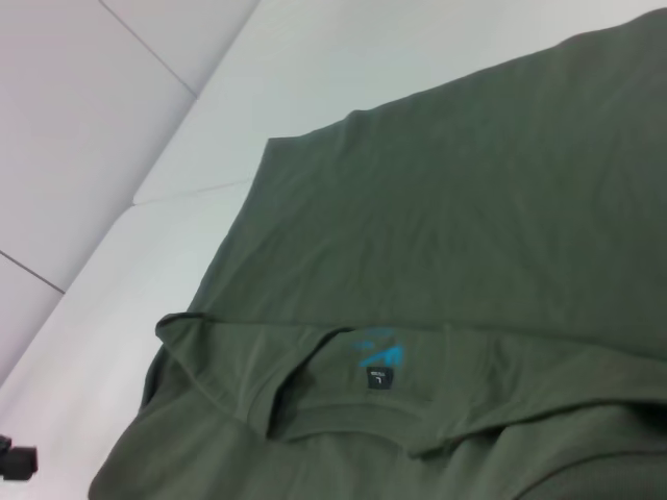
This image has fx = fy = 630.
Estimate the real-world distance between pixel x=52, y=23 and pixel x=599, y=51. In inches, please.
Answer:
About 30.1 inches apart.
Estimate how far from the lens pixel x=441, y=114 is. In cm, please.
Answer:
The camera is 54.2 centimeters from pixel x=441, y=114.
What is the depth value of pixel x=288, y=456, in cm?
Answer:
Somewhere near 41.3 centimeters.
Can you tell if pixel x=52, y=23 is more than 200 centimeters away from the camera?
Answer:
No
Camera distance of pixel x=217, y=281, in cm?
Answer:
Somewhere near 61.5 centimeters.
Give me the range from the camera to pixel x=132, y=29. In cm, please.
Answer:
That's 99.1 centimeters.
